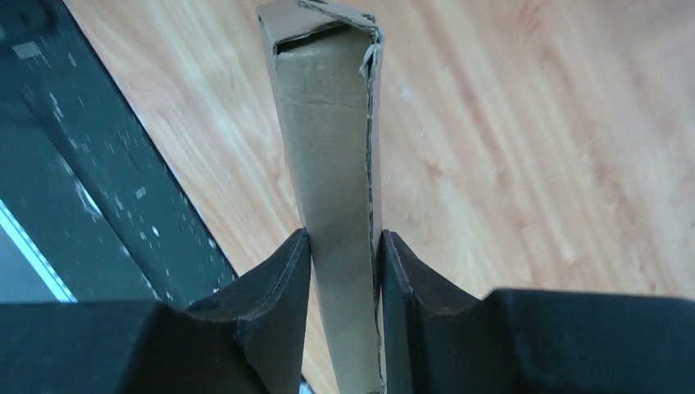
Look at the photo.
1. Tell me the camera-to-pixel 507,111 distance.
about 34.0 centimetres
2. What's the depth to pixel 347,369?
about 16.9 centimetres
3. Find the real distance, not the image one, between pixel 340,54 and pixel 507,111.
about 29.6 centimetres
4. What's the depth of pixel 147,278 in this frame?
about 29.6 centimetres
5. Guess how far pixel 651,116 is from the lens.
about 36.8 centimetres
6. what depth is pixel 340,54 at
about 9.5 centimetres
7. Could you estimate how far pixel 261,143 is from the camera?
about 30.6 centimetres
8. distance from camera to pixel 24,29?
about 26.5 centimetres
